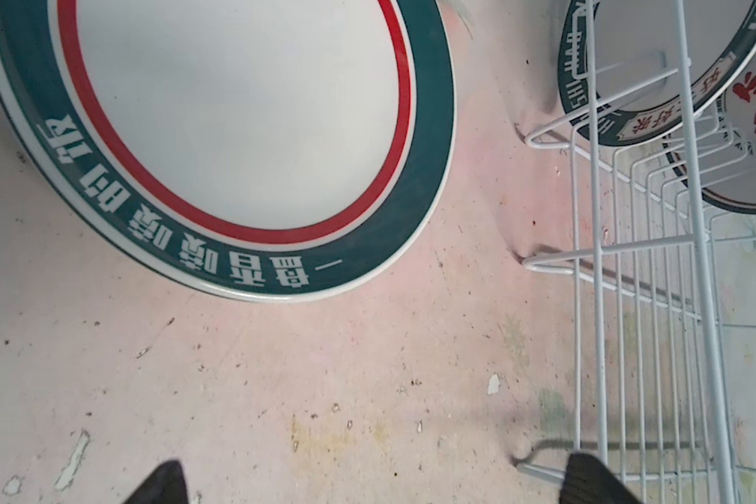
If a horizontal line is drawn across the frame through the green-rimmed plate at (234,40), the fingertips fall below it.
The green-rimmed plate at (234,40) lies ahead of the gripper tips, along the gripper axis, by 16.5 centimetres.
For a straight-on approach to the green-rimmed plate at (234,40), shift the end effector 5.9 centimetres left and 4.3 centimetres up.
